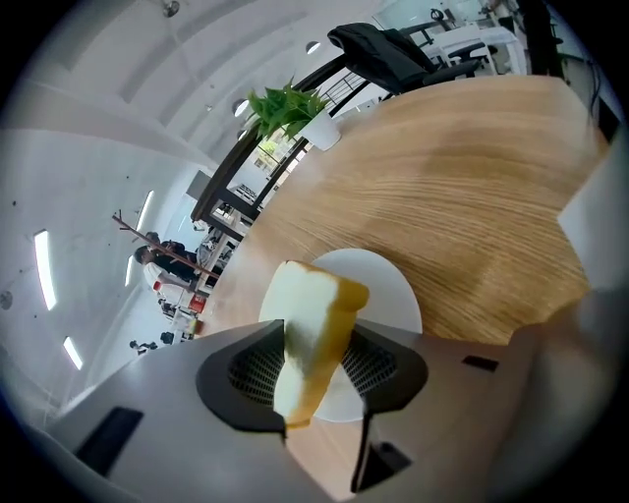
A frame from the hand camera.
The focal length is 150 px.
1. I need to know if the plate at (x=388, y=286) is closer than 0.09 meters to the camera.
no
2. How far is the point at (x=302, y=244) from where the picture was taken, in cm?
25.0
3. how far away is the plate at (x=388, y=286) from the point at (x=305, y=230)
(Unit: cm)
18.5
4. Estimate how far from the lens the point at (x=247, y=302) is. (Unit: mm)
293
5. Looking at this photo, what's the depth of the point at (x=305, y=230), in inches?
10.4
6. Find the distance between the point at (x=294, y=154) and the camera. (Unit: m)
0.707
